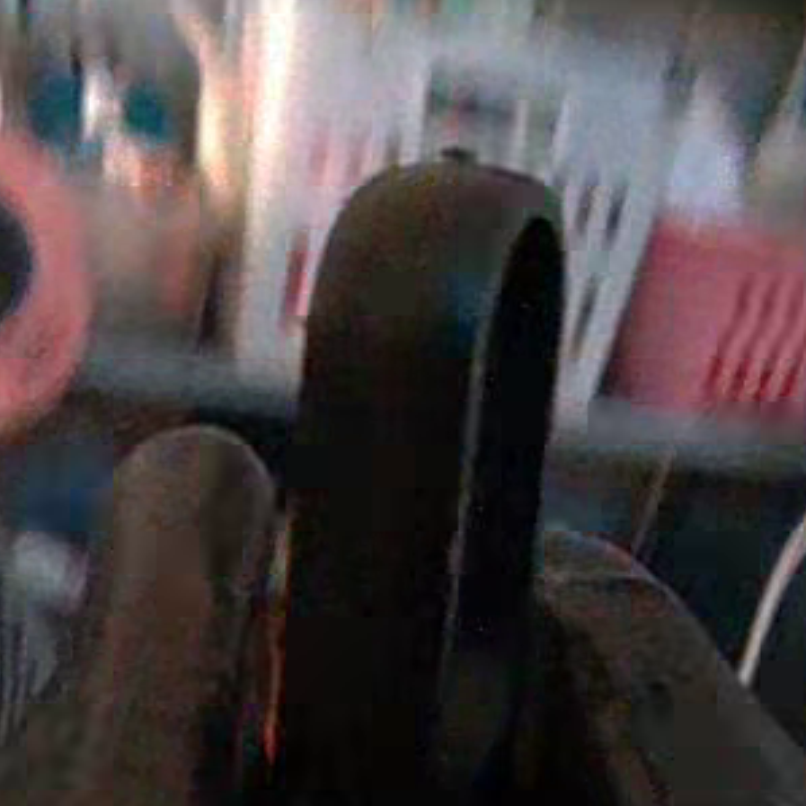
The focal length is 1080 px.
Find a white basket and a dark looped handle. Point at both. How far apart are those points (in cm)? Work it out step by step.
White basket: at (354, 98), depth ≈ 52.4 cm
Dark looped handle: at (427, 405), depth ≈ 6.3 cm
Difference in the image plane ≈ 18.2 cm
Depth difference = 52.4 - 6.3 = 46.1 cm
Total distance = √(difference in the image plane² + depth difference²) = √(18.2² + 46.1²) = 49.6 cm
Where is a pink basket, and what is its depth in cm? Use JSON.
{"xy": [750, 324], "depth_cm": 67.6}
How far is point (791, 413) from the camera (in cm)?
72.2
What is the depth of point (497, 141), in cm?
55.0
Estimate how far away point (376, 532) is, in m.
0.06
